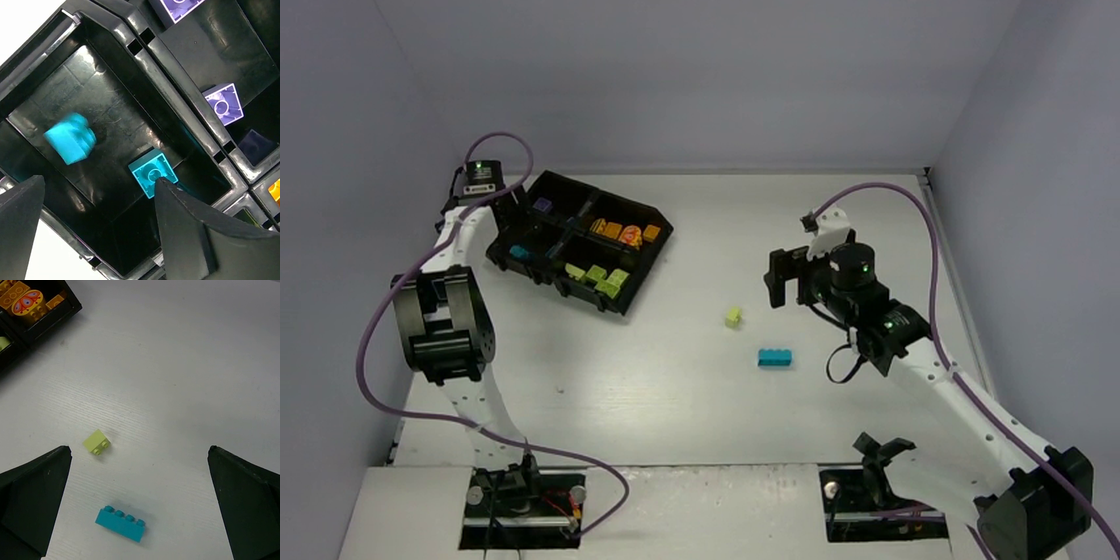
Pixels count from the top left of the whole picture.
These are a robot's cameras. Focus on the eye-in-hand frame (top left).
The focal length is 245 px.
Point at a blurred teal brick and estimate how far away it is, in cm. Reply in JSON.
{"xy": [70, 139], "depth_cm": 17.9}
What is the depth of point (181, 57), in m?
0.218
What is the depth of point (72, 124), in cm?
18.7
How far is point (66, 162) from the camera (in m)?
0.190
